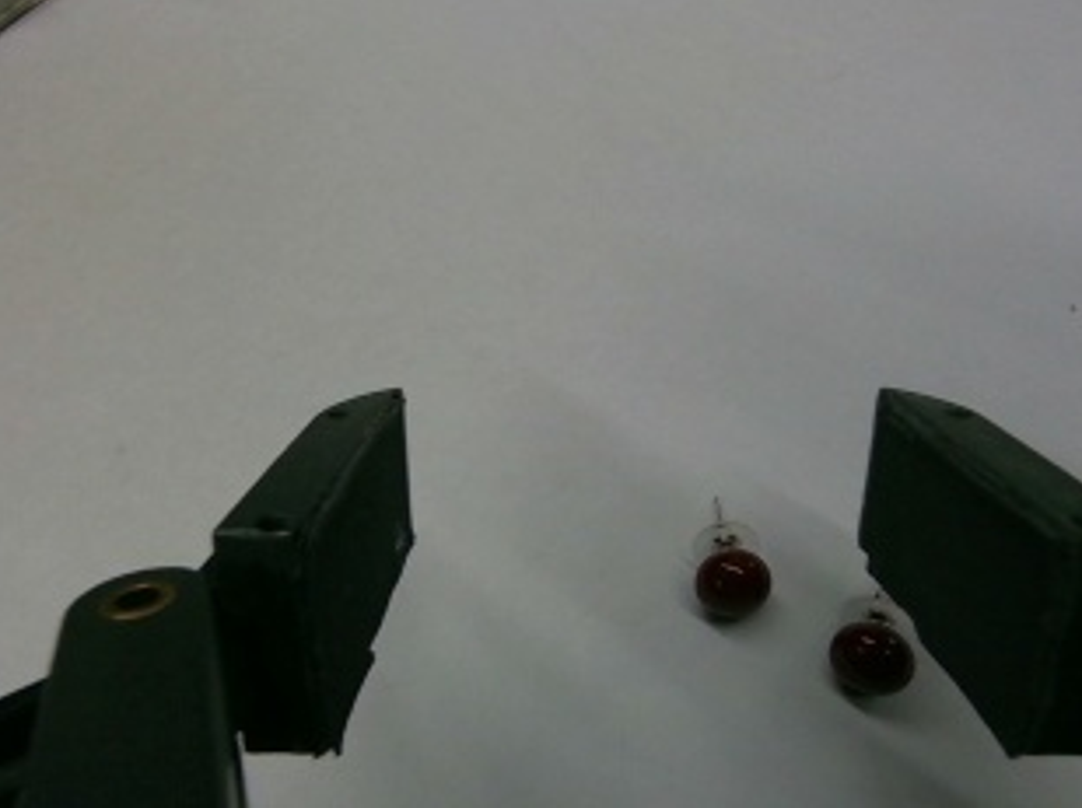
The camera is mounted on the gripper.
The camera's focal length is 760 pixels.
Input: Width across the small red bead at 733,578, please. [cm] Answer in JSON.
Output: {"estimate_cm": 1.1}
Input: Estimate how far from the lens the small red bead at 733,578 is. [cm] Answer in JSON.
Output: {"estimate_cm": 11.6}
